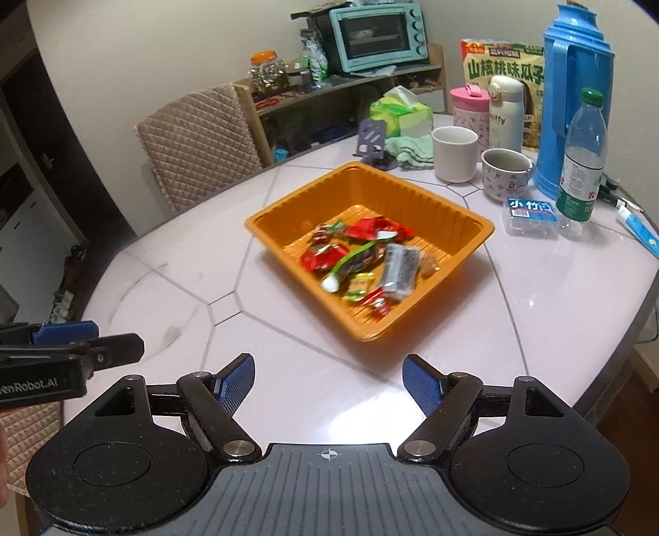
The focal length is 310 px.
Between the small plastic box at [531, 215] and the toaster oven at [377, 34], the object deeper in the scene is the toaster oven.
